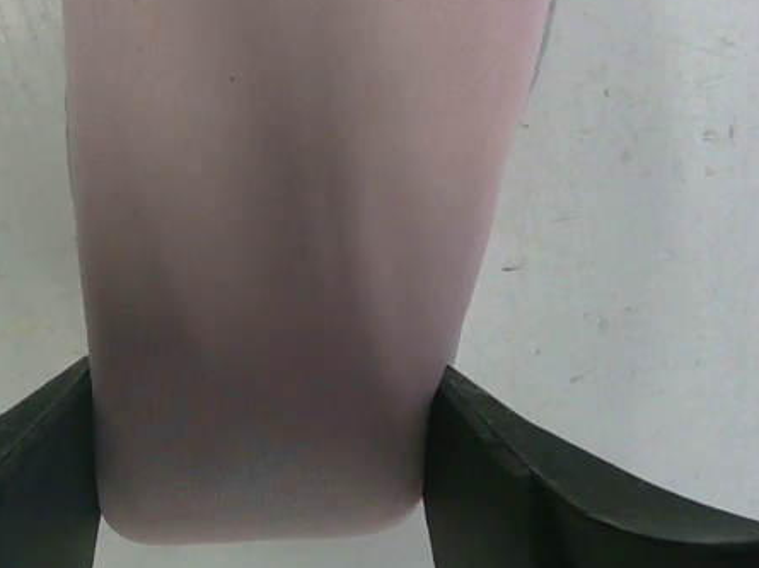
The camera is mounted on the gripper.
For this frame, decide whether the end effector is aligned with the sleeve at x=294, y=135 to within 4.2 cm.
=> No.
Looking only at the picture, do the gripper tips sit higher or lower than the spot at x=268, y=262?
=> Lower.
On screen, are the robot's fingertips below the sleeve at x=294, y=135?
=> Yes.
